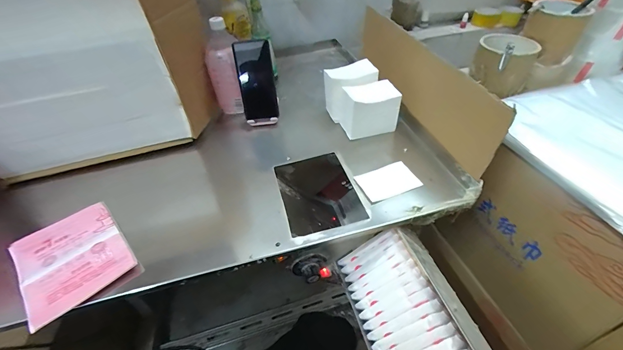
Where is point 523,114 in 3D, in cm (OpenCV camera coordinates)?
(37.6, -10.8, 51.1)

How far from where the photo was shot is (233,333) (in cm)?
95.6

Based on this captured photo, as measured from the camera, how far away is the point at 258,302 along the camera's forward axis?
1054 mm

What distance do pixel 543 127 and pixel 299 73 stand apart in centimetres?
58.9

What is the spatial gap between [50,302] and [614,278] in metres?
0.74

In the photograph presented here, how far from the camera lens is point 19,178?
0.54 m

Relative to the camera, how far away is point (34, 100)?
0.48 m

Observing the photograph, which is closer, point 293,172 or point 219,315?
point 293,172

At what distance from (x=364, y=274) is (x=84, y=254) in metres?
0.42

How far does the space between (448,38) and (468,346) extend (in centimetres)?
108.4

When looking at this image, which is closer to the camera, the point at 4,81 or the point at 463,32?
the point at 4,81

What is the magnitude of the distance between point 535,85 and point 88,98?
32.90 inches

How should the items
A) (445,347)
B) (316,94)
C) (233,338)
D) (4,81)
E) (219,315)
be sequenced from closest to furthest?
(445,347), (4,81), (316,94), (233,338), (219,315)

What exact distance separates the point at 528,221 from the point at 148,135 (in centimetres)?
73.1

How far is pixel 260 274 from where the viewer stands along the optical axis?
1.07m

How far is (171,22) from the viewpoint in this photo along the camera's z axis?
1.708ft

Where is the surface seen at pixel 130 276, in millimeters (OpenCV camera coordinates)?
(-251, 141, 405)

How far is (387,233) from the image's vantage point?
47.7 cm

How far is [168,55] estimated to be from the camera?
57.5cm

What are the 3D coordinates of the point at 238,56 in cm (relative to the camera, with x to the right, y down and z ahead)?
(-15.5, -25.6, 62.7)

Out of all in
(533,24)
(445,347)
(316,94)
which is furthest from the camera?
(316,94)

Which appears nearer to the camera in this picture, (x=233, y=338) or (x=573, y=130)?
(x=573, y=130)

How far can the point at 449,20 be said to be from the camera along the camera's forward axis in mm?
1119
